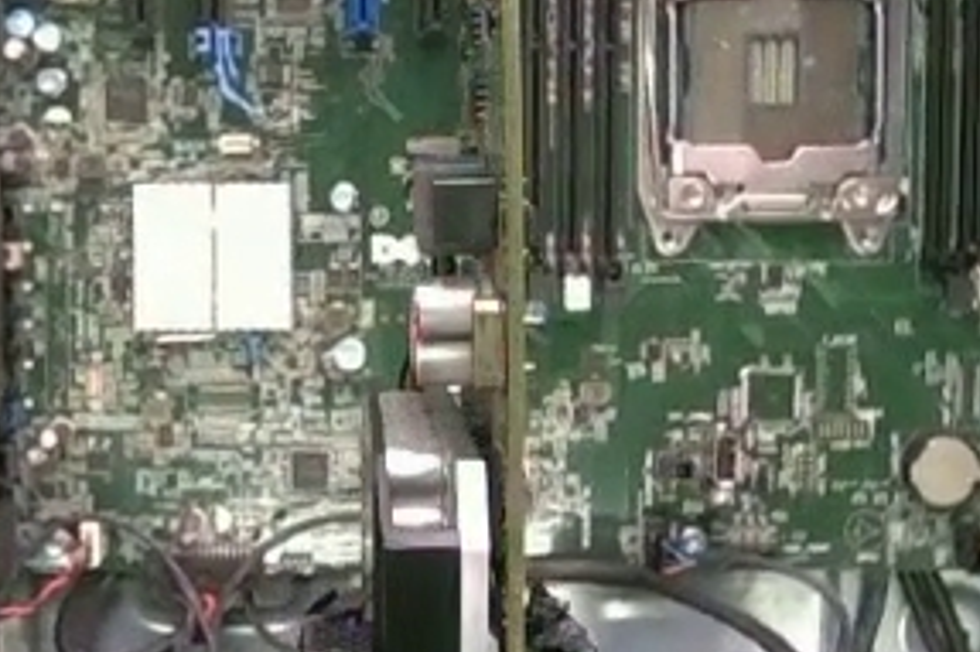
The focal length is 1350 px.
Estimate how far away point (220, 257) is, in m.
0.38
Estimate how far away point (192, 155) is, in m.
0.38
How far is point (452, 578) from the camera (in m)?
0.13
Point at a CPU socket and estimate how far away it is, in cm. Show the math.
Location: (770, 80)
Edges: (640, 69), (903, 69)
Span in the image = 903 − 640 = 263 px
Real span ≈ 7.5 cm
Distance from the camera = focal length × real span / span in the image = 1350 × 7.5 / 263 = 38.5 cm
